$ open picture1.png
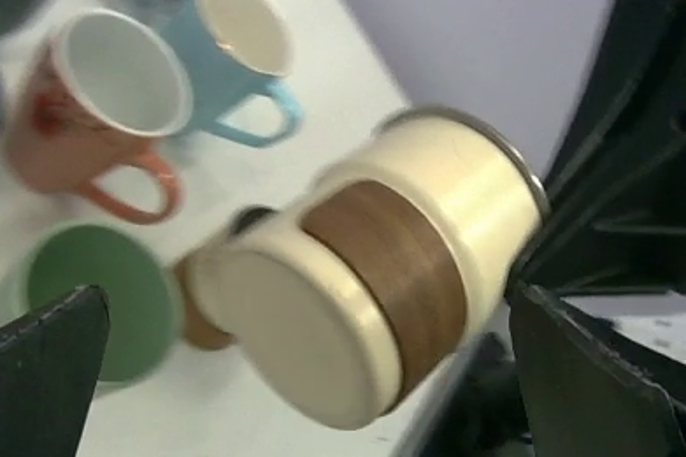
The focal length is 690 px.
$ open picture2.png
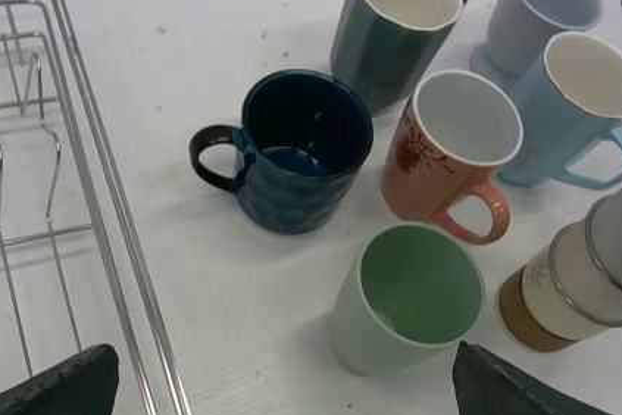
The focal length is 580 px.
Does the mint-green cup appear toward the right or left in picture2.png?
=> right
